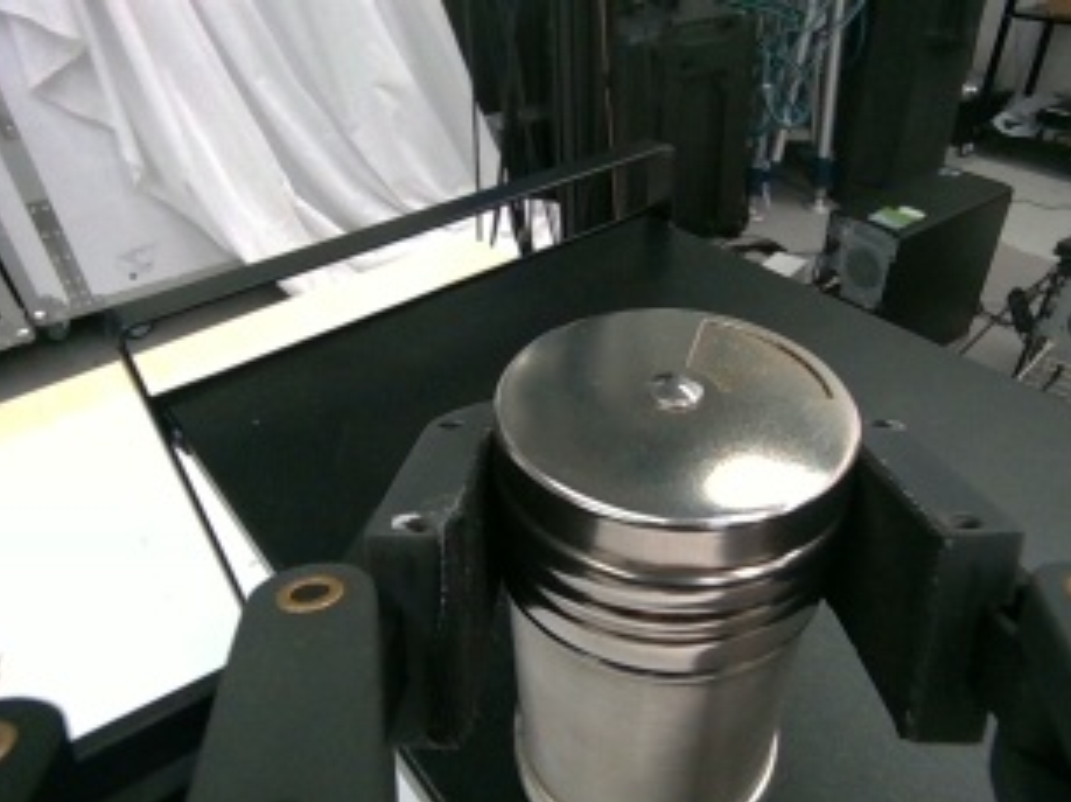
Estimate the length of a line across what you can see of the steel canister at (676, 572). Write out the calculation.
True span ≈ 3.2 cm
Edge pixels: (509, 572), (820, 572)
Apparent span = 820 - 509 = 311 px
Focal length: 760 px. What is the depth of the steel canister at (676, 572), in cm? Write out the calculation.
Distance = focal length * true span / apparent span = 760 * 3.2 / 311 = 7.8 cm
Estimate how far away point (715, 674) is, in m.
0.076
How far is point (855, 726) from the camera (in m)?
0.145
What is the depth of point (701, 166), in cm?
191.3
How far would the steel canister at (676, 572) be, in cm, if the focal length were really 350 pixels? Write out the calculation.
Distance = focal length * true span / apparent span = 350 * 3.2 / 311 = 3.6 cm
